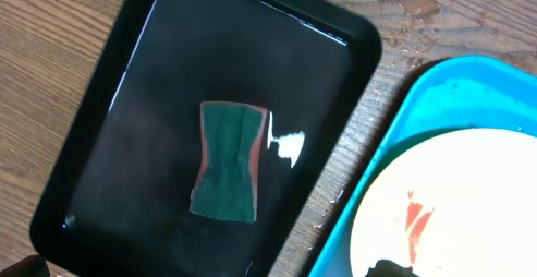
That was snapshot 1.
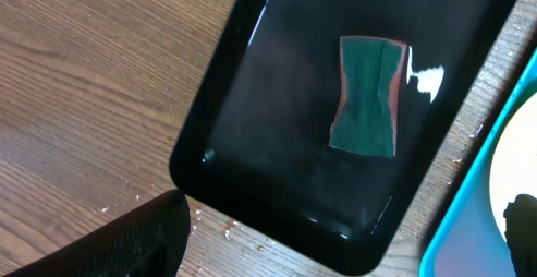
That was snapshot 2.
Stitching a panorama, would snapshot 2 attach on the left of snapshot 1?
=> Yes.
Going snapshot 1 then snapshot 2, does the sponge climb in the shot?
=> Yes.
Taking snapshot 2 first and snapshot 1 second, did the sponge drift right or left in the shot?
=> Left.
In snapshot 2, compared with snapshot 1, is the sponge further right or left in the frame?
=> Right.
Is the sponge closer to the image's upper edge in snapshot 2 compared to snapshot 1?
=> Yes.
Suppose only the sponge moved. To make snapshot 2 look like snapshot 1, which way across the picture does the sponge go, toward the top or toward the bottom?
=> Toward the bottom.
